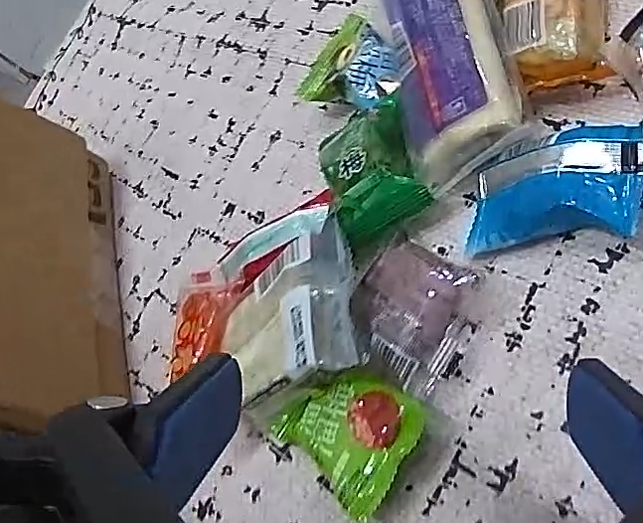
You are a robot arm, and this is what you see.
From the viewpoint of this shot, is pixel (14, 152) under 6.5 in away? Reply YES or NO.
NO
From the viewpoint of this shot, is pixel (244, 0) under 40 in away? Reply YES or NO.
YES
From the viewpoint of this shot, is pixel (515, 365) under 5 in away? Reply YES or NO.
NO
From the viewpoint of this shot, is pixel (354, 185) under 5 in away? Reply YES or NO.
NO
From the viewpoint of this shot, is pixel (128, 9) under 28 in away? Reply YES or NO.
YES
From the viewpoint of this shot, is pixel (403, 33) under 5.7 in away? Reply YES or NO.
NO
